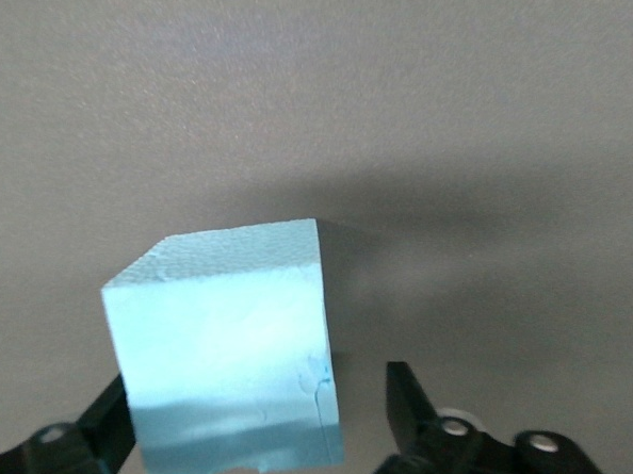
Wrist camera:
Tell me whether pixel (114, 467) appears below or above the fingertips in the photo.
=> below
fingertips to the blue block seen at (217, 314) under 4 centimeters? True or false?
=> false
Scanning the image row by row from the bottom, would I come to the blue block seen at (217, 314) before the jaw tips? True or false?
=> false
